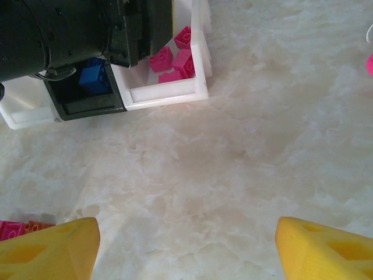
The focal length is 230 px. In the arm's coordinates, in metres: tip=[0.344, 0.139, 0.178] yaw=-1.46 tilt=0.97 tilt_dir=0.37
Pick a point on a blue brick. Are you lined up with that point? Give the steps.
Blue brick: at (92, 77)
Spot straight below the gripper: (244, 247)
Gap right in the image ≈ -0.209 m
Gap up in the image ≈ 0.255 m
Image right, in the arm's axes = (cos(yaw), sin(yaw)) = (cos(-1.46), sin(-1.46)) = (0.111, -0.994)
Image up, in the arm's axes = (-sin(yaw), cos(yaw)) = (0.994, 0.111)
Move = gap right × image right + gap up × image up = -0.209 × (0.111, -0.994) + 0.255 × (0.994, 0.111) = (0.230, 0.236) m
Goal = tip + move = (0.344, 0.139) + (0.230, 0.236) = (0.574, 0.375) m
Distance to move = √(0.230² + 0.236²) = 0.330 m
Lined up (within 0.02 m)? 0.330 ≥ 0.02, so no
